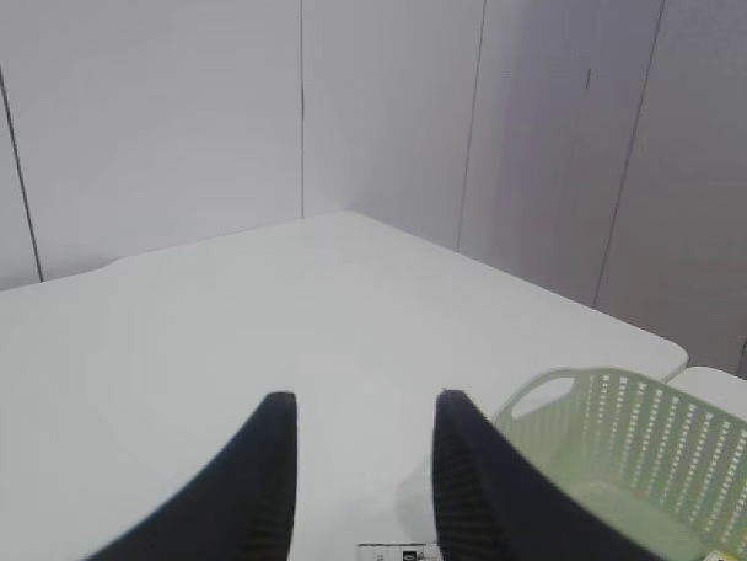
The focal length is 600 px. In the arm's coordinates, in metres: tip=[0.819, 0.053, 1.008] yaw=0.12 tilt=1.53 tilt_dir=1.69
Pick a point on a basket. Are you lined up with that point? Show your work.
Basket: pixel (639, 449)
Where the gripper would land if lowered vertically: below the picture
Gap right in the picture: about 0.217 m
Gap up in the picture: about 0.259 m
Picture right, in the arm's axes = (cos(yaw), sin(yaw)) = (cos(0.12), sin(0.12)) = (0.993, 0.120)
Picture up, in the arm's axes = (-sin(yaw), cos(yaw)) = (-0.120, 0.993)
Move = gap right * picture right + gap up * picture up = 0.217 * (0.993, 0.120) + 0.259 * (-0.120, 0.993) = (0.184, 0.283) m
New position = tip + move = (0.819, 0.053) + (0.184, 0.283) = (1.003, 0.336) m
Length of the move = sqrt(0.184^2 + 0.283^2) = 0.338 m
Lined up (within 0.02 m)? 0.338 >= 0.02, so no
